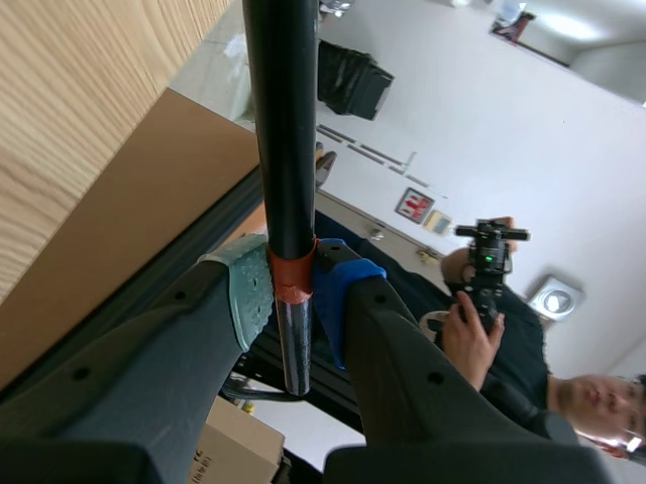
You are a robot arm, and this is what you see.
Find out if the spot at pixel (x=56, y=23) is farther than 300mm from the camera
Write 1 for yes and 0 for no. 0
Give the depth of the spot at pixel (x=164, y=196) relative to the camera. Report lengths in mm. I'd estimate 550mm.
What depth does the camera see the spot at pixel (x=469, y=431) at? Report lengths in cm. 5.6cm, roughly.
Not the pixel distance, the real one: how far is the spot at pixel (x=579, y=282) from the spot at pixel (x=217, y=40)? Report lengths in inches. They're about 87.5in apart.
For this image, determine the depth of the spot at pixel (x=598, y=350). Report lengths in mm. 2332mm or so.
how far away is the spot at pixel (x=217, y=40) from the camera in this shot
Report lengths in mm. Around 1508mm.
